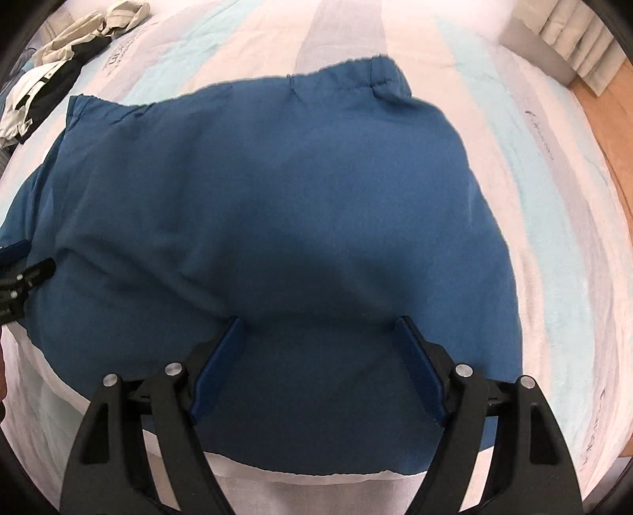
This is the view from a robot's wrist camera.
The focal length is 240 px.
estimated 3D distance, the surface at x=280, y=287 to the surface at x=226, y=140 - 0.10 metres
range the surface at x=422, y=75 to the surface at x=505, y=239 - 0.29 metres
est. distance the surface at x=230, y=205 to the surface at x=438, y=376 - 0.12 metres
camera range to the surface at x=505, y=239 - 0.19 metres
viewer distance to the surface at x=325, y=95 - 0.15 metres
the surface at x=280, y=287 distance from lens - 0.12 metres
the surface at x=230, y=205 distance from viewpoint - 0.12 metres
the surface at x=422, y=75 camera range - 0.28 metres
